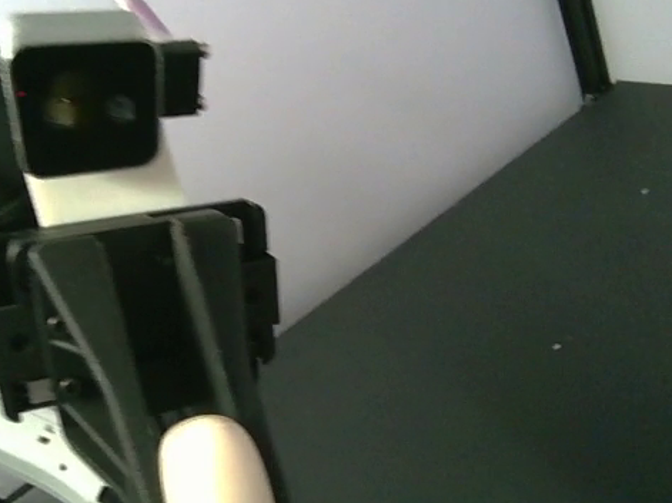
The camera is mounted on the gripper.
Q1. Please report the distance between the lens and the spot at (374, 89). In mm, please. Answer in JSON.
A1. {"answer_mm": 793}

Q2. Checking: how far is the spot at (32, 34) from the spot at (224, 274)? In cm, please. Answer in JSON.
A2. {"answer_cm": 8.4}

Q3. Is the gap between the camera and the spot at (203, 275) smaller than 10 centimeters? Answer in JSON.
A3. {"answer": false}

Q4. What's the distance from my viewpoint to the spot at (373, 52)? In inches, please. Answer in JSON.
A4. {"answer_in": 30.6}

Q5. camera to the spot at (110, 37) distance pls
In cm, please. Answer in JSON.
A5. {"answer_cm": 16.6}

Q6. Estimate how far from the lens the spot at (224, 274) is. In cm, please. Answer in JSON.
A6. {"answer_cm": 18.1}

